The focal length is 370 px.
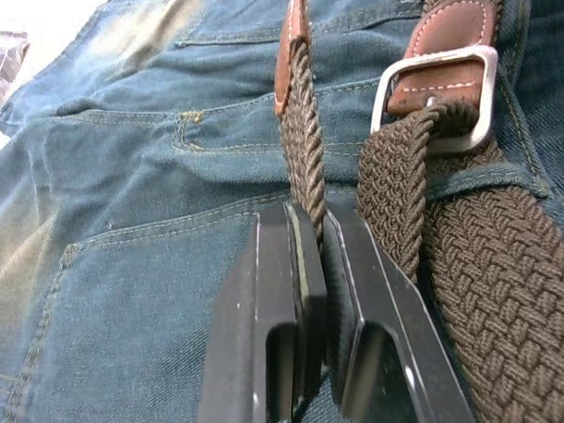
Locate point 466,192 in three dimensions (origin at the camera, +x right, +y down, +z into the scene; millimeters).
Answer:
(53, -5, 104)

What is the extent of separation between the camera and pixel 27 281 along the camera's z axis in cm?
22.2

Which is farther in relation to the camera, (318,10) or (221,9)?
(221,9)

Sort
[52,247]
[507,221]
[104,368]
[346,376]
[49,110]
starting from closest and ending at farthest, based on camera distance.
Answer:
1. [346,376]
2. [507,221]
3. [104,368]
4. [52,247]
5. [49,110]

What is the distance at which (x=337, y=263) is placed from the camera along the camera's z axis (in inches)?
2.69

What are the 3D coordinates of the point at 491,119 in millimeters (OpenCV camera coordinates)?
(64, -28, 111)

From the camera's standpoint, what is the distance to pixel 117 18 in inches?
15.77

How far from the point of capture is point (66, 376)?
16.7 centimetres

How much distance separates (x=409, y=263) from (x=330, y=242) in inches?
1.19

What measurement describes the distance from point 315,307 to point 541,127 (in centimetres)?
10.9

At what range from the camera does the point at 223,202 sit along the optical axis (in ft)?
0.577

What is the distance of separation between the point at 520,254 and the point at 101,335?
0.171m

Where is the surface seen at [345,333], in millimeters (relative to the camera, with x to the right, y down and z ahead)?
(11, 21, 62)

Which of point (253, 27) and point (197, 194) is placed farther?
point (253, 27)

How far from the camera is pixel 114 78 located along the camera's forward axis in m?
0.313

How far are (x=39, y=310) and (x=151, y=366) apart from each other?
0.334ft

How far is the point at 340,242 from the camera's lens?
0.233ft

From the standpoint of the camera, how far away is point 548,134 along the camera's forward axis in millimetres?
119

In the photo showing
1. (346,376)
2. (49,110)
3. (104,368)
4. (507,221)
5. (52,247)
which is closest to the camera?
(346,376)

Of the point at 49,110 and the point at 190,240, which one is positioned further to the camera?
the point at 49,110

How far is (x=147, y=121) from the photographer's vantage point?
9.37 inches

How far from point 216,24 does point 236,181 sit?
0.178 metres
